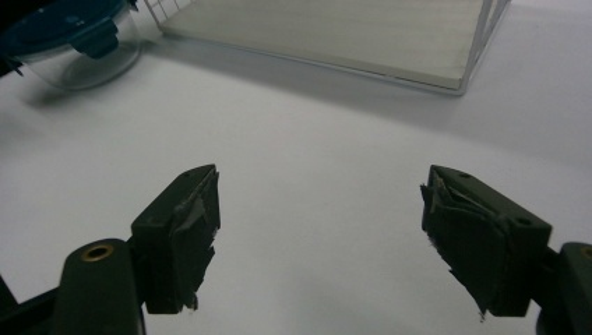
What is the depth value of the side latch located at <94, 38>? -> 32.3cm
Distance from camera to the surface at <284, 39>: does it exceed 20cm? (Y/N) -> Y
